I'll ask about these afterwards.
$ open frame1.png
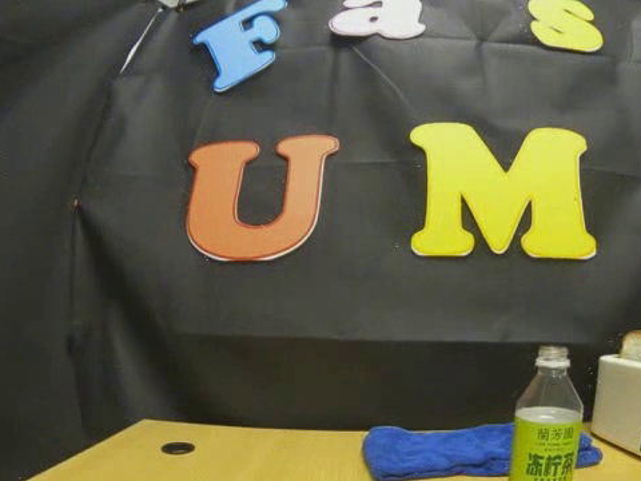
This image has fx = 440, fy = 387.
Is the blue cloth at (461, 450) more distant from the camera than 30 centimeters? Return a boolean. True
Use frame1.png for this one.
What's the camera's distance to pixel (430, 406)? 62.5 centimeters
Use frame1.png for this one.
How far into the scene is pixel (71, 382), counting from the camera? 73.0 centimeters
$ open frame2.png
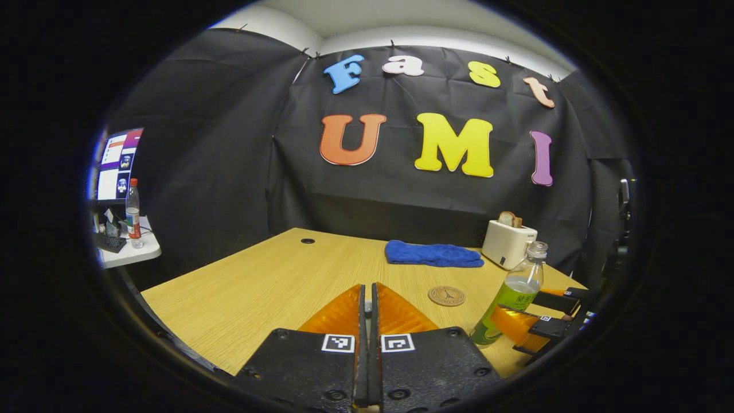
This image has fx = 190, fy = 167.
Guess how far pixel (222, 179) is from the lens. 58.4 centimeters
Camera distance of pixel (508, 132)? 54.3 centimeters
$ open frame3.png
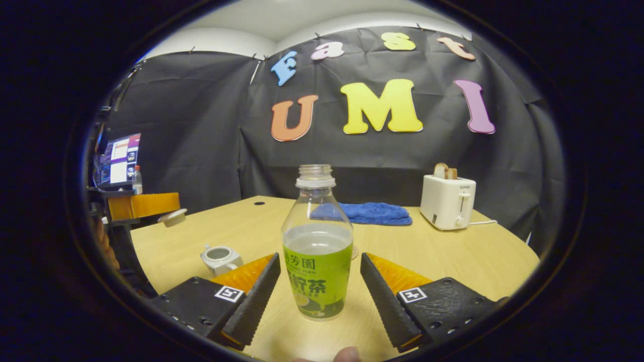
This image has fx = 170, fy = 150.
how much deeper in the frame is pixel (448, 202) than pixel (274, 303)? 17.2 centimeters
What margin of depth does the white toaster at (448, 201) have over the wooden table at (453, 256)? 11.8 centimeters
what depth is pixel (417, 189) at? 62.7 centimeters
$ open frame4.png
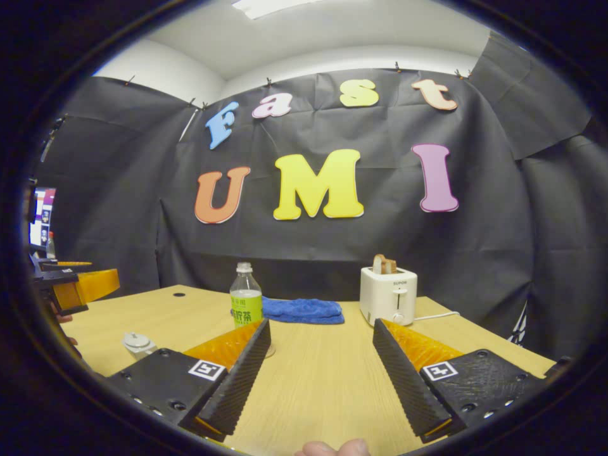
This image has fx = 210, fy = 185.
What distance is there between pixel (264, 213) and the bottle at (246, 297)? 56.3 centimeters
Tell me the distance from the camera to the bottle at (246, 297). 34.4 centimeters
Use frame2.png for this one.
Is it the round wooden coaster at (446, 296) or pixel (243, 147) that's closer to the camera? The round wooden coaster at (446, 296)
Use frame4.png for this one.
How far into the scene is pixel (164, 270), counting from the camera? 84.7 centimeters
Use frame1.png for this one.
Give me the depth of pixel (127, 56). 100.7 centimeters
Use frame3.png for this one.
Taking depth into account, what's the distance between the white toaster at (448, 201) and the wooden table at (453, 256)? 18.8 centimeters
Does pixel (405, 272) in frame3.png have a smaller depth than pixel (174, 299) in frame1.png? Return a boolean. True
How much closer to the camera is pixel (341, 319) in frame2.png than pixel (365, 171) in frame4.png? 67.9 centimeters
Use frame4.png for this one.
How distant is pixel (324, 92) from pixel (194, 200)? 92.7 centimeters
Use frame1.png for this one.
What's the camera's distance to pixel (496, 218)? 68.8 centimeters
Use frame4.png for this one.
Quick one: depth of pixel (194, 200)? 95.4 centimeters
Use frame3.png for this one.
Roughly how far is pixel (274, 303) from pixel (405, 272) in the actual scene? 18.6 centimeters
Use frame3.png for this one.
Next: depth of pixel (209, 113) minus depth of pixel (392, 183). 20.8 centimeters
